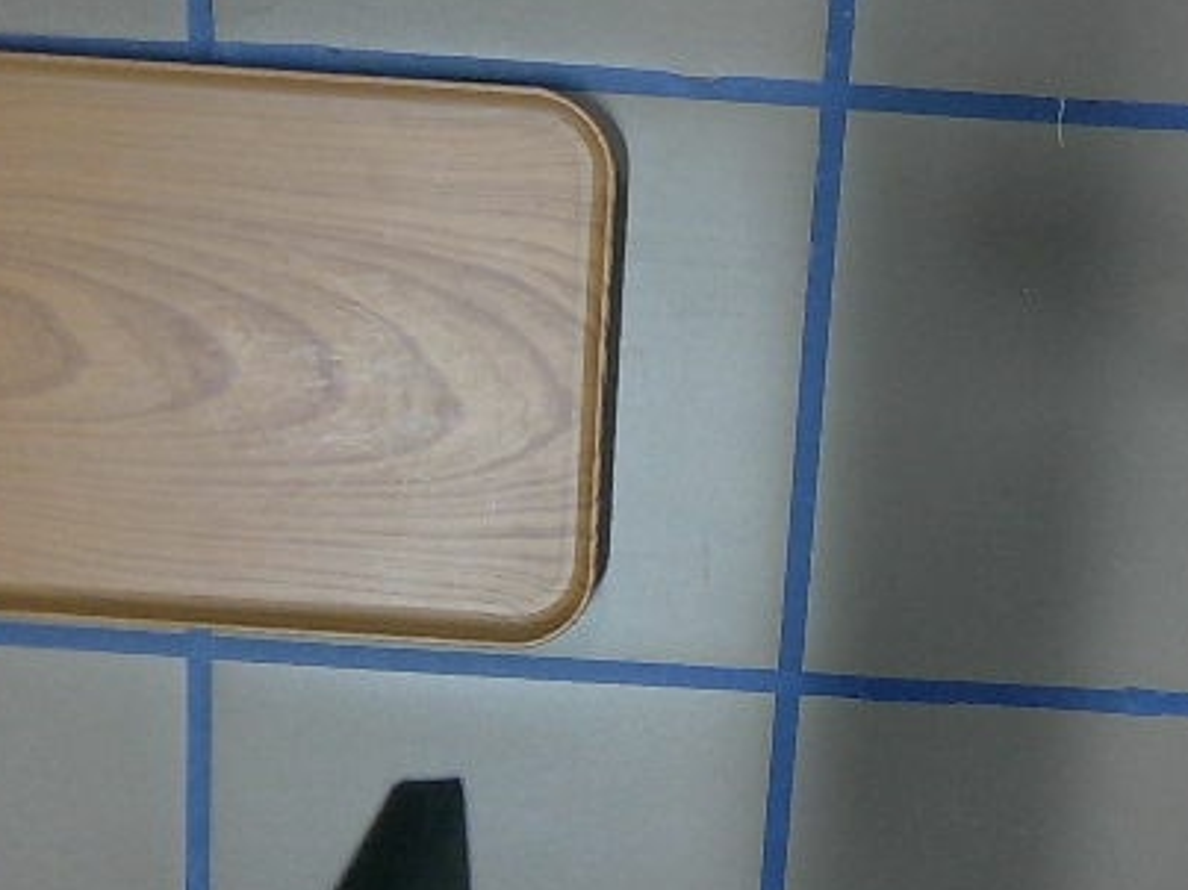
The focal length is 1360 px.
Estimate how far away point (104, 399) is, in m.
0.538
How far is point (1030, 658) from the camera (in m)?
0.560
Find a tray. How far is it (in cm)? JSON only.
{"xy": [201, 343], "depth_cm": 53.4}
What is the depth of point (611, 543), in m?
0.550
